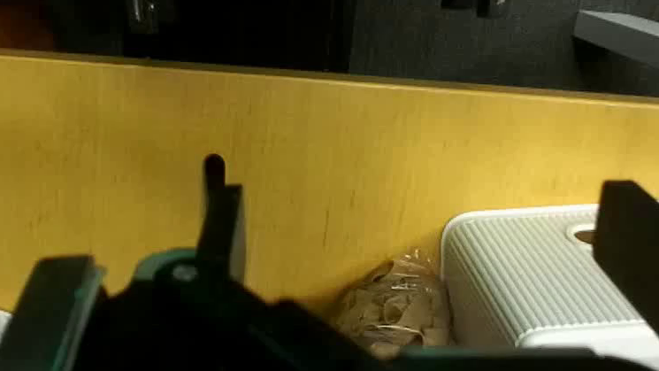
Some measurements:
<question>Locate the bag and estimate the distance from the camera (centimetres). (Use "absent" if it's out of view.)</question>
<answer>(396, 307), 54.7 cm</answer>
